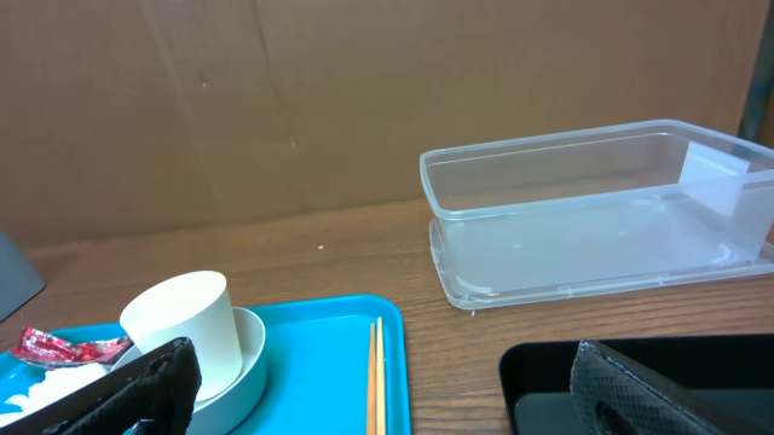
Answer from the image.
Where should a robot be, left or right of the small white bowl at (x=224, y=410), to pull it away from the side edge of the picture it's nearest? right
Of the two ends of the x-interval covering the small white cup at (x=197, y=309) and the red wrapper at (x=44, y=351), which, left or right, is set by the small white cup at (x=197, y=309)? right
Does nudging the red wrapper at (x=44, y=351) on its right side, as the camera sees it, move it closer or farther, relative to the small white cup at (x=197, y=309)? farther
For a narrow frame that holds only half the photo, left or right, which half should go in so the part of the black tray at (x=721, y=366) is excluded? left
